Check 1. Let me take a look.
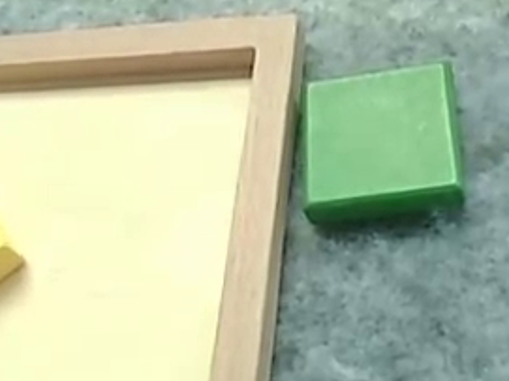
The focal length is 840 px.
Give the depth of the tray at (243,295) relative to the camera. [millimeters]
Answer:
I'd say 178 mm.
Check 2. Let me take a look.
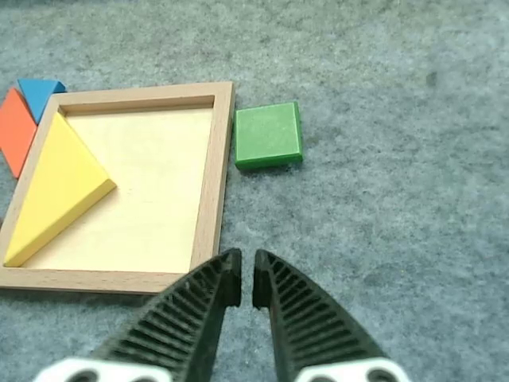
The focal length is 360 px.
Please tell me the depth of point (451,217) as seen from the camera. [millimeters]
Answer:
The depth is 162 mm.
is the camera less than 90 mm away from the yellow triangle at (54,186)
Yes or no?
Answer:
No
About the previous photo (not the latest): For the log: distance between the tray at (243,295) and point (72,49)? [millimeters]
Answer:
Straight line: 87 mm.
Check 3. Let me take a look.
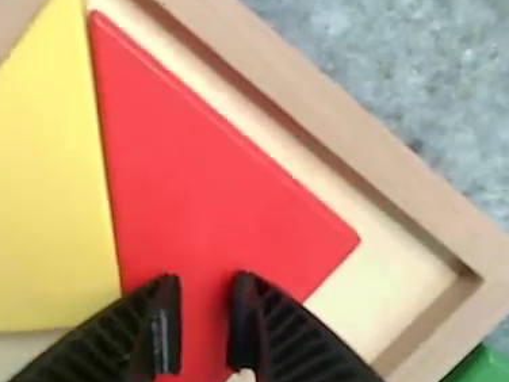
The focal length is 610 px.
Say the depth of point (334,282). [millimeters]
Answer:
Looks like 132 mm.
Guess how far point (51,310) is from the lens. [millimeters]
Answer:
About 119 mm.
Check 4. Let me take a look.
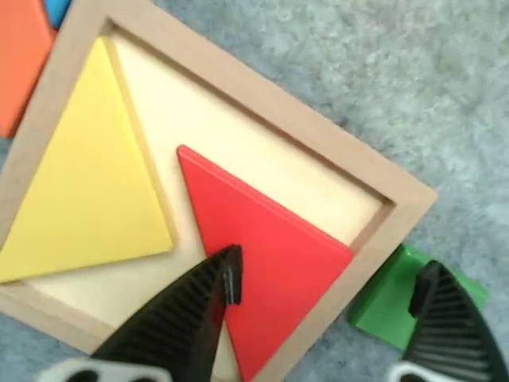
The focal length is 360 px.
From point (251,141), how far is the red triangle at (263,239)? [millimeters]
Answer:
They're about 32 mm apart.
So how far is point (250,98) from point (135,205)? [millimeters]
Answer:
Roughly 48 mm.
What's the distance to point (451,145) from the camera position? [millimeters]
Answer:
About 115 mm from the camera.
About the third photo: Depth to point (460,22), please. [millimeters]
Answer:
Point (460,22) sits about 121 mm away.
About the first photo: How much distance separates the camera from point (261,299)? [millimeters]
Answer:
About 176 mm.
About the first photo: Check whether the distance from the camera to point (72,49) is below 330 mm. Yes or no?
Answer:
Yes
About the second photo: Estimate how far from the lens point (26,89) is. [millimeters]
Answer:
234 mm or so.
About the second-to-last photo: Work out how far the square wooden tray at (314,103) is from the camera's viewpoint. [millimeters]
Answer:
Estimated at 114 mm.
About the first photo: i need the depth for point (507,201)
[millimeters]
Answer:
It's roughly 181 mm from the lens.
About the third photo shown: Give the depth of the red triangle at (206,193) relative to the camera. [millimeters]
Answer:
The red triangle at (206,193) sits about 120 mm away.
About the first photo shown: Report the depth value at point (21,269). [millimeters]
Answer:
206 mm from the camera.
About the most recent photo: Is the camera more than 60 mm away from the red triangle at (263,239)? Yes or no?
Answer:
Yes
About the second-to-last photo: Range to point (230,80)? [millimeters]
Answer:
I'd estimate 117 mm.
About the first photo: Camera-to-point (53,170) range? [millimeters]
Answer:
I'd say 219 mm.
